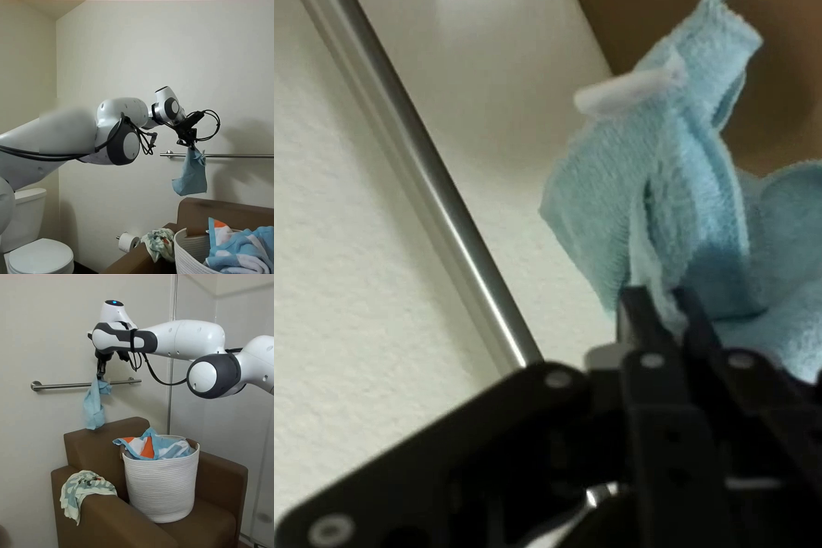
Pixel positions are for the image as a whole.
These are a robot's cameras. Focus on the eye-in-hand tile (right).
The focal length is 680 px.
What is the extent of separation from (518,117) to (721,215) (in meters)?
0.27

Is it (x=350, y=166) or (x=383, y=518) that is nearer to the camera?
(x=383, y=518)

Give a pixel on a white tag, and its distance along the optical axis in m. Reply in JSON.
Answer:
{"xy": [624, 92], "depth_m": 0.160}

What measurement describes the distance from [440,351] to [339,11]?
16.5 cm

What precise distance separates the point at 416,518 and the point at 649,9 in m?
0.43

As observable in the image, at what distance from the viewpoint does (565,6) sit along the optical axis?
47.2 cm

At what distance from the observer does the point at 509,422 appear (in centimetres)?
10.9

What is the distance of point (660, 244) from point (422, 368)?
0.20 m

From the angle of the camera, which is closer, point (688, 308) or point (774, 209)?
point (688, 308)

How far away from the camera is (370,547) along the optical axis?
0.08 metres

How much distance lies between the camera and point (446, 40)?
1.262 feet

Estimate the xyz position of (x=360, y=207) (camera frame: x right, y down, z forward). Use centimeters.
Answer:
(-9.0, -3.2, 32.3)

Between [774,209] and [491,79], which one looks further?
[491,79]

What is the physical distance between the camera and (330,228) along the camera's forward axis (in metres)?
0.31

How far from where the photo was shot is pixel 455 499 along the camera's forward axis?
9.5 centimetres

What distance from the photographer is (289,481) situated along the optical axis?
0.28 meters

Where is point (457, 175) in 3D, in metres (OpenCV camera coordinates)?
(-0.049, -0.054, 0.370)

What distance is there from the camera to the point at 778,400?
4.57 inches
